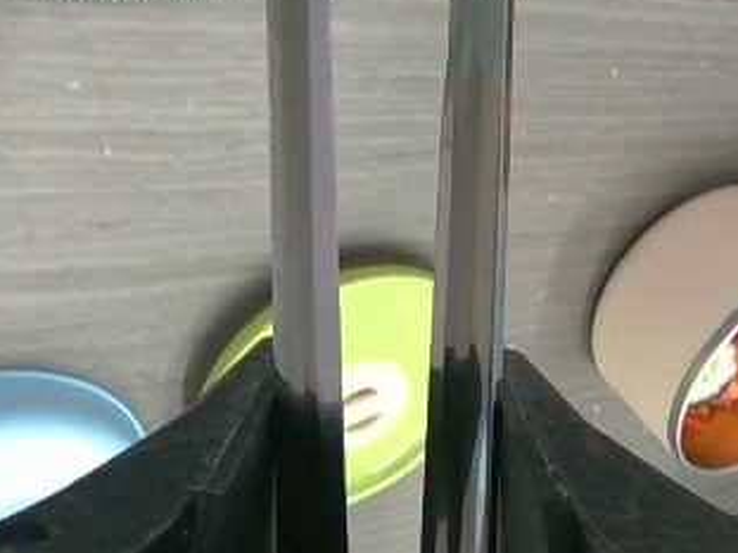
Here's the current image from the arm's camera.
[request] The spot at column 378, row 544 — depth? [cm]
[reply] 43.9
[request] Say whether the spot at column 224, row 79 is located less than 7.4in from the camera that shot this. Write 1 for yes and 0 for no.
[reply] 0
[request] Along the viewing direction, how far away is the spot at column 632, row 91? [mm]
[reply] 342
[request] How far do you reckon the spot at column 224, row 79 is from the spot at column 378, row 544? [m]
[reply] 0.255
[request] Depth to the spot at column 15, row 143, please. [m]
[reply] 0.250
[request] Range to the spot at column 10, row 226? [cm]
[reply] 26.3
